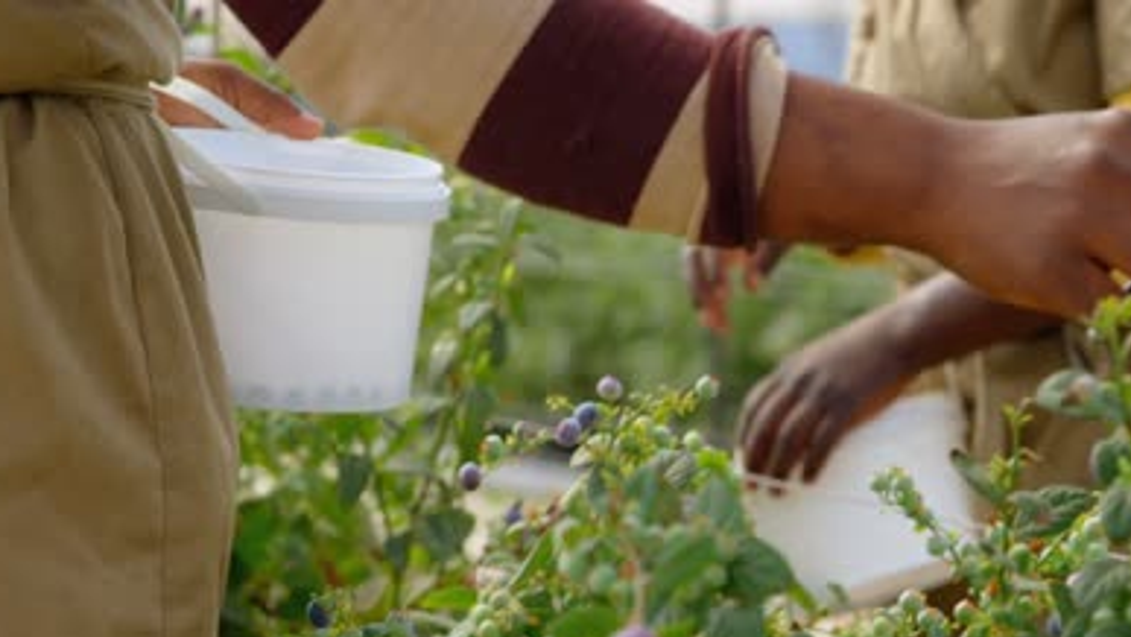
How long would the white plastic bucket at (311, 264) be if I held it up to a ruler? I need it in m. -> ~0.210 metres
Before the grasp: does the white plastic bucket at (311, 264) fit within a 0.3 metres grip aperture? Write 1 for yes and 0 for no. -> 1
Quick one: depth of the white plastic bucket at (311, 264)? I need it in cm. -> ~211.3 centimetres
